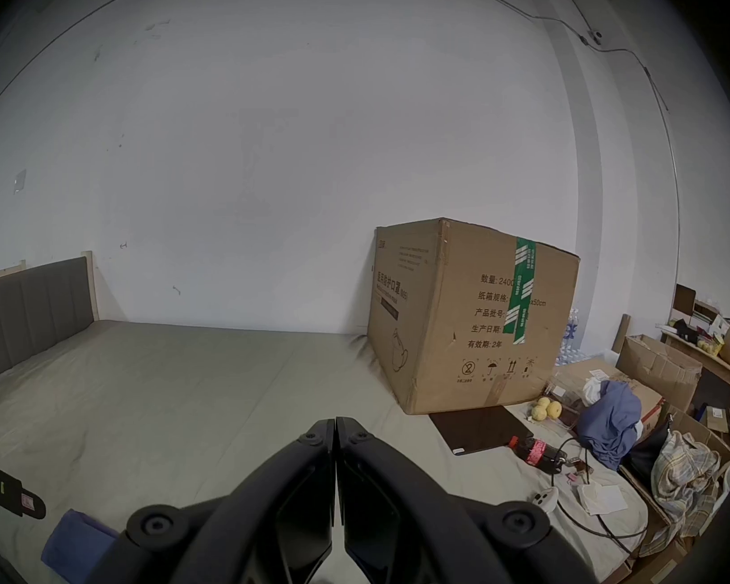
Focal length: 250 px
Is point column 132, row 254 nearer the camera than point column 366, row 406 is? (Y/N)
N.
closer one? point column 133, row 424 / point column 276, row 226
Point column 133, row 424.
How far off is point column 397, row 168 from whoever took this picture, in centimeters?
Around 106.7 centimetres.
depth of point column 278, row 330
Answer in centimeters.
Around 112.4 centimetres.
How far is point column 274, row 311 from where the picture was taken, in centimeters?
Around 109.5 centimetres.
